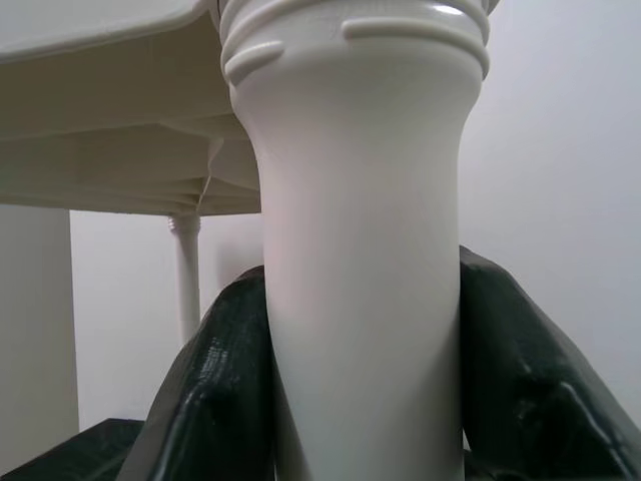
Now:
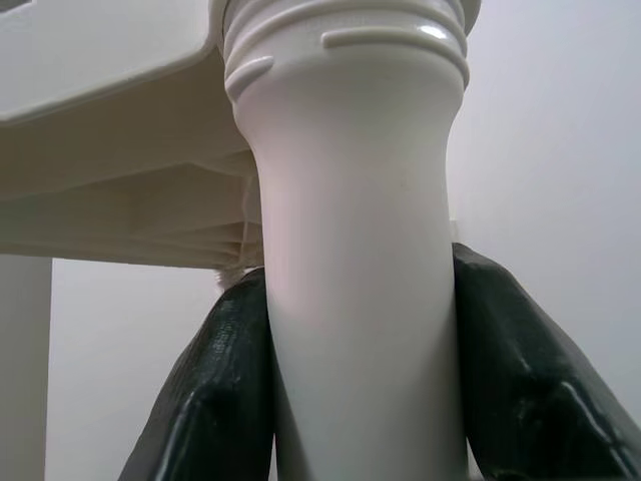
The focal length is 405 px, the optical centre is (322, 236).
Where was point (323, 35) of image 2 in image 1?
moved
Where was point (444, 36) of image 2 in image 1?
moved
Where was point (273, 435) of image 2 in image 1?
on the gripper
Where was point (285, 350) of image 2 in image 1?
moved
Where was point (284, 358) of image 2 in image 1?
moved
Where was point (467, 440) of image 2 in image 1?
on the gripper
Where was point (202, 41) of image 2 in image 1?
moved
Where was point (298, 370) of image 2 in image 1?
moved
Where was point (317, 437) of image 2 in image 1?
moved
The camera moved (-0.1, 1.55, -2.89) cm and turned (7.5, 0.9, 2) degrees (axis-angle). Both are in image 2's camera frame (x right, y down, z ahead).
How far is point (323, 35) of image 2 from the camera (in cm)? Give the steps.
Match in image 1: it moved, so can't triangulate
Estimated depth ≈ 5.9 cm
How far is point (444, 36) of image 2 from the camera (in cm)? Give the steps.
Match in image 1: it moved, so can't triangulate
Estimated depth ≈ 6.4 cm
